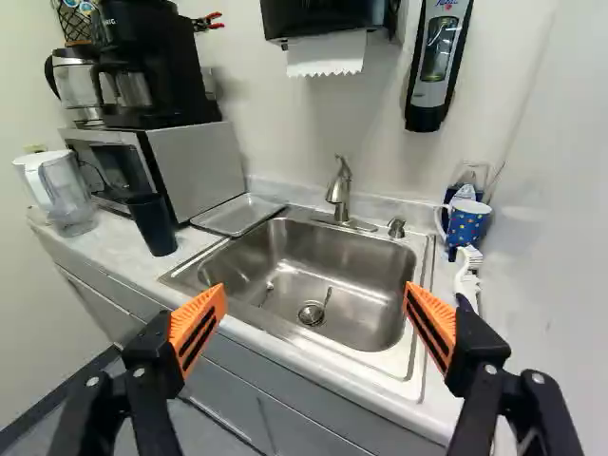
<question>what length is the black cup
Roughly is fine. Don't use digits.</question>
<answer>seven inches</answer>
<question>Out of the metal tray and the blue dotted mug, which one is the farther away?</question>
<answer>the metal tray</answer>
<question>Range to the black cup? Roughly is fine. Don't use digits.</question>
<answer>twenty-two inches</answer>
